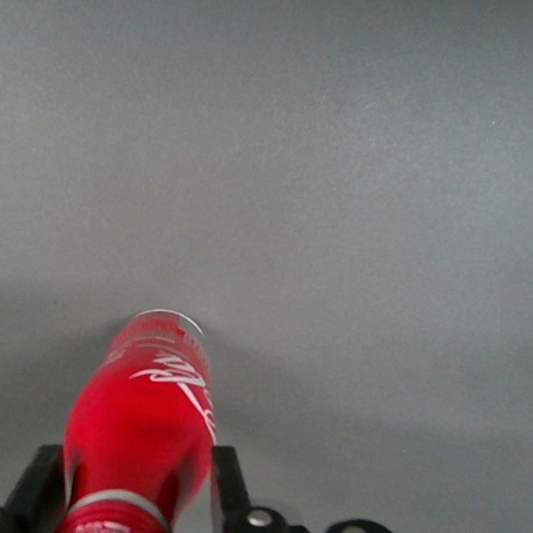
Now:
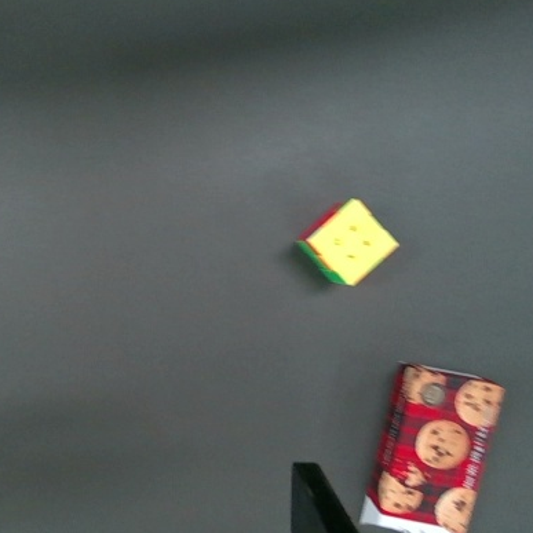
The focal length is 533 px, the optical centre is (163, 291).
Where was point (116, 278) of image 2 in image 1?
[292, 326]
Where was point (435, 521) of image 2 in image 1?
out of view
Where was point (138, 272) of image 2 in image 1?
[335, 325]
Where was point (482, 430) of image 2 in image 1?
out of view
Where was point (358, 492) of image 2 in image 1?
out of view
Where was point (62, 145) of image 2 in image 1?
[274, 53]
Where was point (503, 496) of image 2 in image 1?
out of view
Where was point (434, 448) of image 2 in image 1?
out of view
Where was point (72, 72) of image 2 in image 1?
out of view
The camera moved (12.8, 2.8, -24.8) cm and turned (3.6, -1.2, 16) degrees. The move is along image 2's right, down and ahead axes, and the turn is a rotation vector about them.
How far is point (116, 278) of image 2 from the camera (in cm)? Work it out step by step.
Same point in image 1: (292, 326)
Lens distortion: small
Corrected for the turn = (292, 326) rotated by (-3.6, 1.2, -16) degrees = (314, 321)
Disparity in x = 314 - 116 = 198 px
Pixels from centre = 314 - 163 = 151 px
Depth = (focal length × move right - pixels from centre × move ahead) / disparity = (533 × 12.8 - 151 × (-24.8)) / 198 = (6822.4 - (-3744.8)) / 198 = 10567.2 / 198 = 53.4 cm
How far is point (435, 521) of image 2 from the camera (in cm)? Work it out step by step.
Same point in image 1: out of view, so can't triangulate
Depth by eye ≈ 50.9 cm
